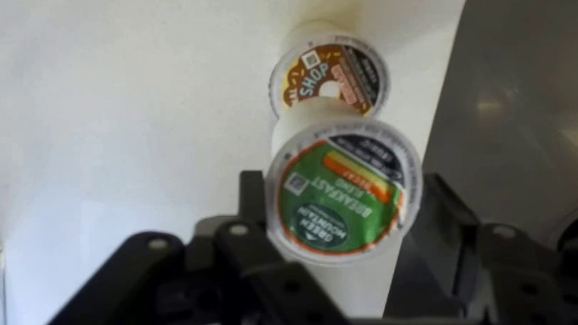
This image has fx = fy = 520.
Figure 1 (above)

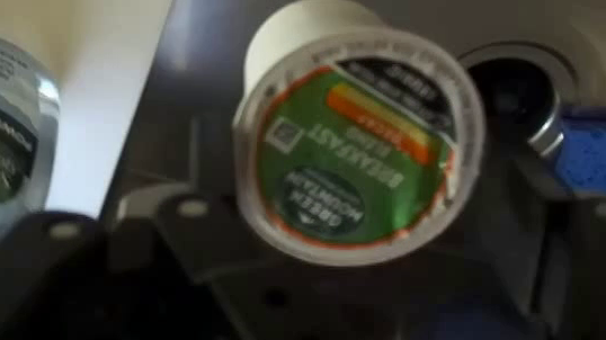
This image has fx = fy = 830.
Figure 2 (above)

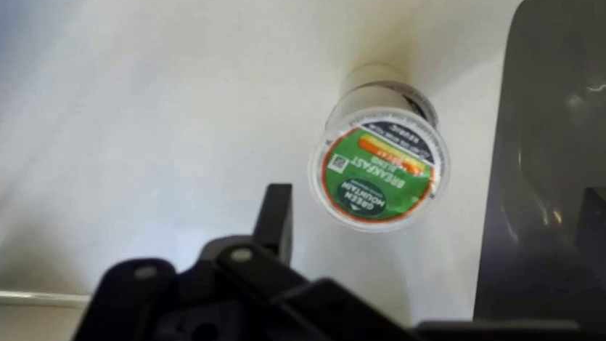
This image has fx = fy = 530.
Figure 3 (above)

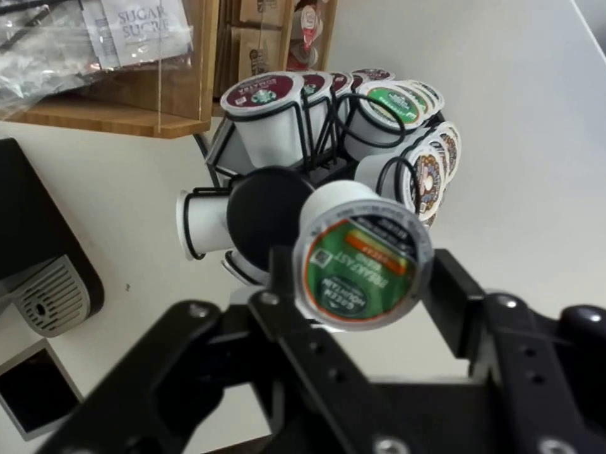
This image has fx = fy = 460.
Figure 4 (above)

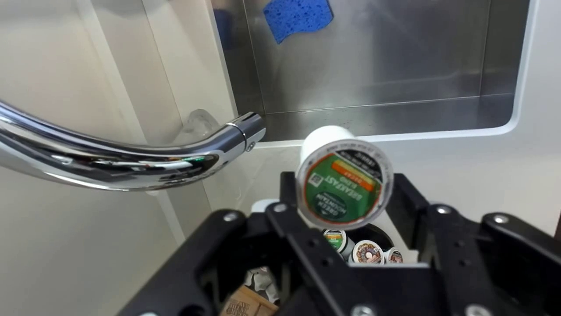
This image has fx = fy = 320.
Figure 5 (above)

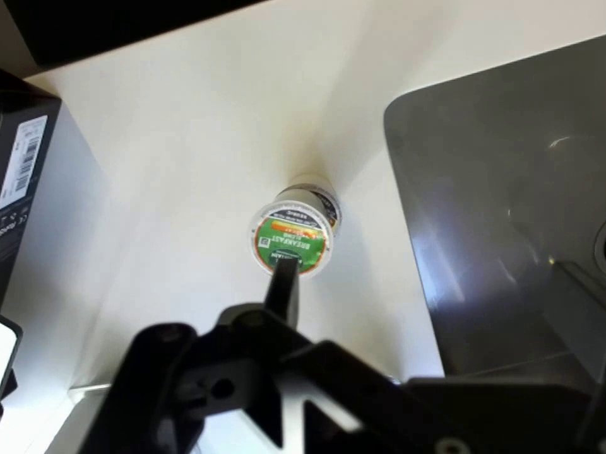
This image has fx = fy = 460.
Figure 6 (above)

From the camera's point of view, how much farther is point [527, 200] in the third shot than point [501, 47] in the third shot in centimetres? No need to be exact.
4

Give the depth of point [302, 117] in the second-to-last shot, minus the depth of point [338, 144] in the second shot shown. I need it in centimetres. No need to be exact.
53

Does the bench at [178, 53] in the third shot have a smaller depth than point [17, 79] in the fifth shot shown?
yes

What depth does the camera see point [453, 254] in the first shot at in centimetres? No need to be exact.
14

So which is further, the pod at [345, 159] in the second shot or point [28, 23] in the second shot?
point [28, 23] in the second shot

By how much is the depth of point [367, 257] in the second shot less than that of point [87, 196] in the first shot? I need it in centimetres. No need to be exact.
11

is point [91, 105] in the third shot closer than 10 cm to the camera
no

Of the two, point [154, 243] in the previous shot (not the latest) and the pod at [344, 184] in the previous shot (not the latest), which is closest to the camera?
pod at [344, 184] in the previous shot (not the latest)

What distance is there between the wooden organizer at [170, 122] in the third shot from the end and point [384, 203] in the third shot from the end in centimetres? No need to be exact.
22

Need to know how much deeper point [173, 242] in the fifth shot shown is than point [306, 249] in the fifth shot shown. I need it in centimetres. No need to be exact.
52

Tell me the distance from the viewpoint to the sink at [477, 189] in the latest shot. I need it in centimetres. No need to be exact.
34

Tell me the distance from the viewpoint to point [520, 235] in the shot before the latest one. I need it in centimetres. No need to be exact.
11

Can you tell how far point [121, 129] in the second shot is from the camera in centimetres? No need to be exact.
40

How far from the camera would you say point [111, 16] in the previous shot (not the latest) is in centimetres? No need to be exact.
45

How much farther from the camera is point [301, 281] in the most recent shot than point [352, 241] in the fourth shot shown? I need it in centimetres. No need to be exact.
21

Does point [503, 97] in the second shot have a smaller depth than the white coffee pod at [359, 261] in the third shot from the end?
no

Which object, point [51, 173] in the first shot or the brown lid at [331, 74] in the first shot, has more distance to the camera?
point [51, 173] in the first shot

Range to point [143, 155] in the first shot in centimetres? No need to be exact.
27

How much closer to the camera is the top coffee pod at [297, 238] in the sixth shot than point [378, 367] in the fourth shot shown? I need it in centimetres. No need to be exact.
38

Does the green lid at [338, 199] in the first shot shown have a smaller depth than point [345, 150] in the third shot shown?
yes

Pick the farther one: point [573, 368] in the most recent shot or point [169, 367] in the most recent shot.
point [573, 368] in the most recent shot

